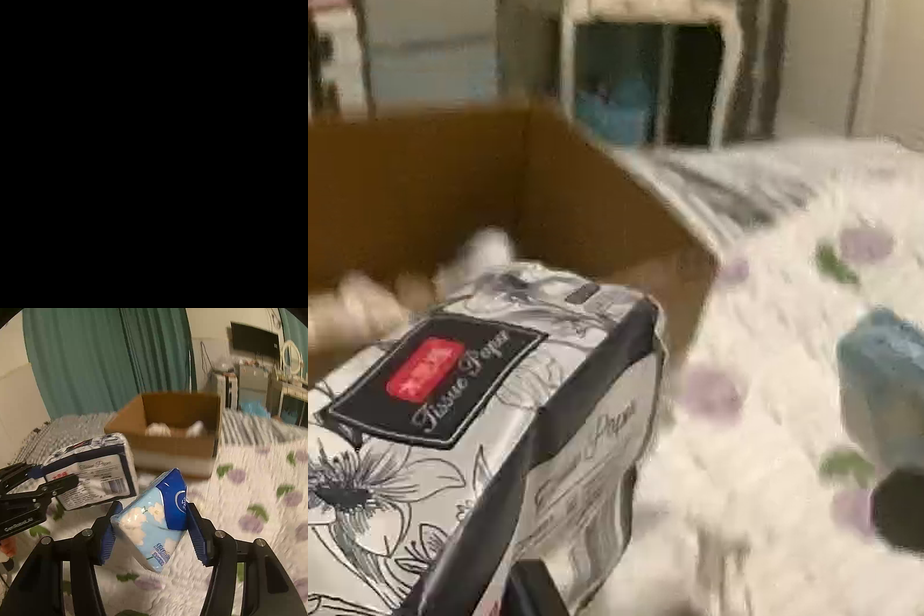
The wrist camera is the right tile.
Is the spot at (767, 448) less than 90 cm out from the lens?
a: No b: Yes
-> b
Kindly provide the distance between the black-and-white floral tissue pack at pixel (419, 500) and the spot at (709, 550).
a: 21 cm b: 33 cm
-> a
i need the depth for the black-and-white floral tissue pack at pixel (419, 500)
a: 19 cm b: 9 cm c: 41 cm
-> b
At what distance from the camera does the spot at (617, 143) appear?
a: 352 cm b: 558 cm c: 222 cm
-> c
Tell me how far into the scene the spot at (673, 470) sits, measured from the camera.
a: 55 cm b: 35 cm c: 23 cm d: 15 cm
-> b
